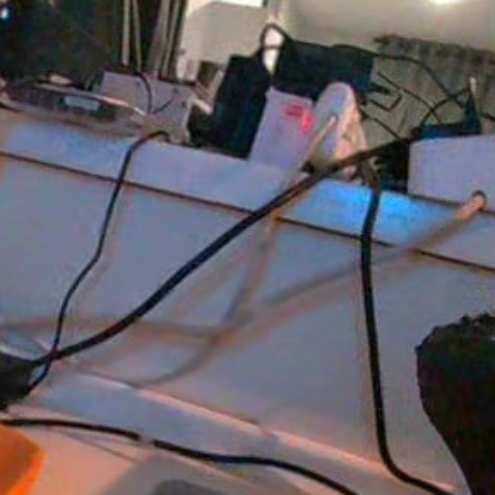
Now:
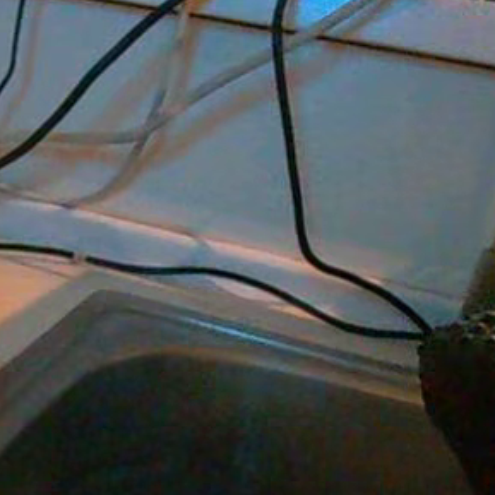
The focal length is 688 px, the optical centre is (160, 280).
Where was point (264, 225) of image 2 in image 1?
[333, 419]
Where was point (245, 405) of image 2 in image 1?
out of view
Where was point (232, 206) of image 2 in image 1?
[302, 400]
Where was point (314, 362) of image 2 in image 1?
out of view
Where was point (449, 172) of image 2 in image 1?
out of view
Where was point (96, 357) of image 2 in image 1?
out of view
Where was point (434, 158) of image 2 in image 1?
out of view
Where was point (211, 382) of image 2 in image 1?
out of view
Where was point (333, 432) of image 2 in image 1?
out of view
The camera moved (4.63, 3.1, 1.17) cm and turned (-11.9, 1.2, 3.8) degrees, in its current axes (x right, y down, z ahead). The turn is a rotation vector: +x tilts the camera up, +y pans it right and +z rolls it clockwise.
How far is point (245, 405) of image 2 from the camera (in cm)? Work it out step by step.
Same point in image 1: out of view, so can't triangulate
Estimated depth ≈ 46.8 cm
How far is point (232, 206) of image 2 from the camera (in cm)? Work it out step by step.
Same point in image 1: (302, 400)
Lens distortion: small
Corrected for the turn = (302, 400) rotated by (11.9, -1.2, -3.8) degrees = (288, 247)
Shift in x = 288 - 232 = 56 px
Pixels from centre = 288 - 160 = 128 px
Depth = (focal length × move right - pixels from centre × move ahead) / shift = (688 × 4.63 - 128 × 1.17) / 56 = (3185.44 - 149.76) / 56 = 3035.68 / 56 = 54.2 cm
